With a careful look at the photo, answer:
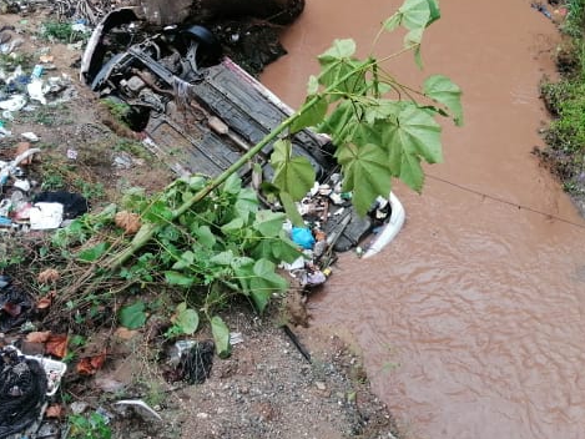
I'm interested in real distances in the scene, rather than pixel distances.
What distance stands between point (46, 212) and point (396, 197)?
2472 mm

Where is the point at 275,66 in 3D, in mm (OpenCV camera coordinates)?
(-162, -1408, 6030)

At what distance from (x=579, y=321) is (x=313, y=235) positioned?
1802 mm

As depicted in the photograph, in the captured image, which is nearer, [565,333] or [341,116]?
[341,116]

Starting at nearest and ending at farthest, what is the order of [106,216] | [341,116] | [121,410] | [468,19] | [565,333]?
[341,116] < [121,410] < [106,216] < [565,333] < [468,19]

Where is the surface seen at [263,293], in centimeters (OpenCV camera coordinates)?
(-16, 40, 369)

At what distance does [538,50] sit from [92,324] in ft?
16.0

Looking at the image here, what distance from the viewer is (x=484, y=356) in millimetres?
4282

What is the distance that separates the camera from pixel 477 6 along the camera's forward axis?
260 inches

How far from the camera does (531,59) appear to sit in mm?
6174

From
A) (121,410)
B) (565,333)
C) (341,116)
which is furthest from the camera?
(565,333)

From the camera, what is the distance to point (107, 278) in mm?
3433

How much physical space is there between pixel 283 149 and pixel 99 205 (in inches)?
69.5

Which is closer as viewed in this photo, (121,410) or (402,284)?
(121,410)

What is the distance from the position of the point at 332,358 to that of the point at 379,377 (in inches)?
14.7

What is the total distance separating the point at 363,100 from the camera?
90.1 inches

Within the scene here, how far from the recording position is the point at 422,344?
429cm

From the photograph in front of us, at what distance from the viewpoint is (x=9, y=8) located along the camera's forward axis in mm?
5479

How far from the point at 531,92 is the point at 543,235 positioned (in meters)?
1.58

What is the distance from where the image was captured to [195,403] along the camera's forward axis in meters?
3.28

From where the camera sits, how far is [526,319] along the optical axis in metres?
4.47

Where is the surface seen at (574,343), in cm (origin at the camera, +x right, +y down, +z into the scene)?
(177, 77, 437)
